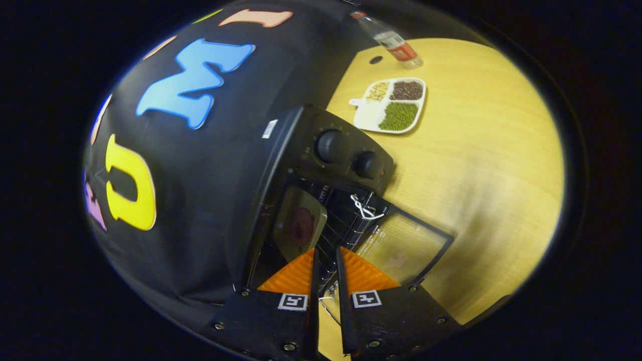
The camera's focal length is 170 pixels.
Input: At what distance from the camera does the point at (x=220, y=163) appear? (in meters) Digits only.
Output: 0.377
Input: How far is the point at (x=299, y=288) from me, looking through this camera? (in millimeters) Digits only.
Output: 78
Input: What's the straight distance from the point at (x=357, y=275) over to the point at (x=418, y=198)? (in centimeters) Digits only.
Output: 17.7
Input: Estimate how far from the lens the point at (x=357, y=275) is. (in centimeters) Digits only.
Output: 9.3
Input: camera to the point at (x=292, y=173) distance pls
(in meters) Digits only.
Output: 0.154
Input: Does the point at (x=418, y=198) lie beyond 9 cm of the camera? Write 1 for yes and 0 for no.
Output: 1
